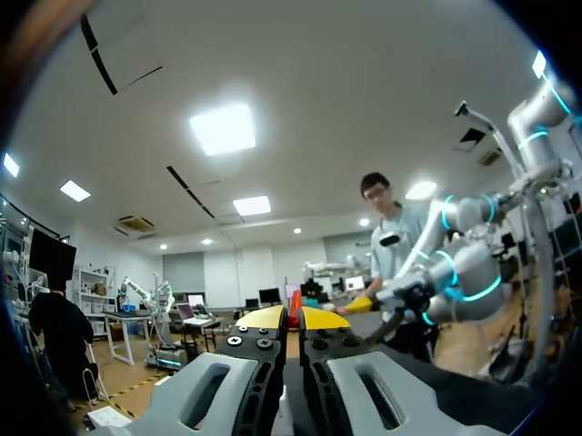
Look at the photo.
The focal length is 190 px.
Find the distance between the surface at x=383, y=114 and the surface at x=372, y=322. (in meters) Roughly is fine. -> About 2.09 meters.
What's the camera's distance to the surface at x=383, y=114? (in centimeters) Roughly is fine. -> About 177 centimeters.
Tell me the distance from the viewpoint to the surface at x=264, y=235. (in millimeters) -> About 4631 millimeters.
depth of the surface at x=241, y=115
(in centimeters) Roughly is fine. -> About 154 centimeters.
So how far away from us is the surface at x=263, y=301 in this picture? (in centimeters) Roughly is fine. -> About 448 centimeters.
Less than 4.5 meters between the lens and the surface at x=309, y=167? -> Yes.
